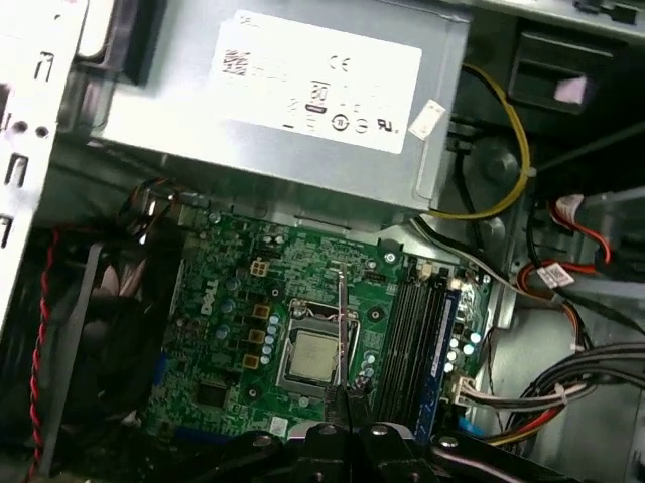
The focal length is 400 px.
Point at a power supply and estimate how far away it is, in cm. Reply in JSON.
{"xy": [283, 90], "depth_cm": 15.4}
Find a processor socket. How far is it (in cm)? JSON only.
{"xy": [312, 352], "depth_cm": 28.7}
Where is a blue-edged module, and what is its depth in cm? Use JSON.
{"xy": [444, 337], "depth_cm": 27.3}
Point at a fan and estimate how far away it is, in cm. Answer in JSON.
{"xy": [111, 331], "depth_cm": 18.0}
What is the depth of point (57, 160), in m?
0.17
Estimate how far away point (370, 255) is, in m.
0.30
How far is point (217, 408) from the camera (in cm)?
29.1
